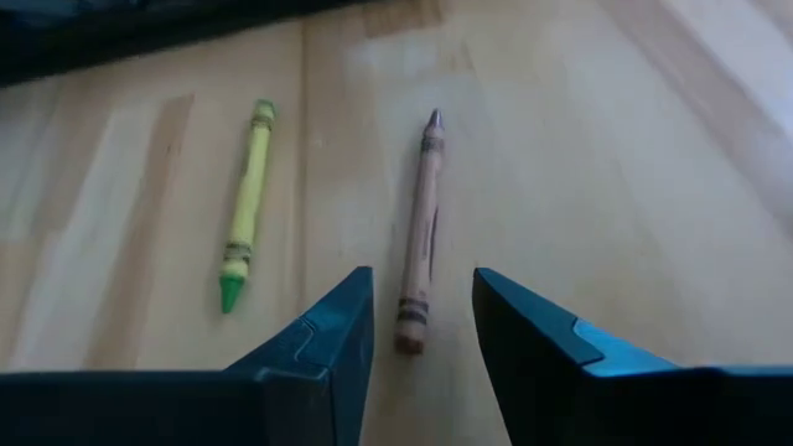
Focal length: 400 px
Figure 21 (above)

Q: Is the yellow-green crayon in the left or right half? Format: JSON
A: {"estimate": "left"}
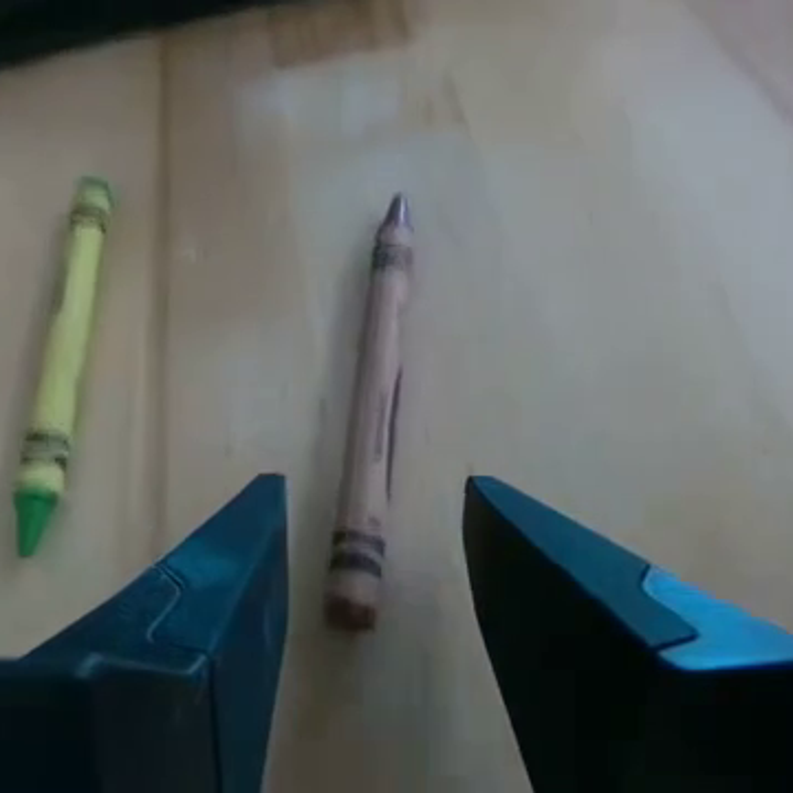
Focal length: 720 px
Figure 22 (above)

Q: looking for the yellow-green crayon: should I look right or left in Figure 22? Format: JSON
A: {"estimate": "left"}
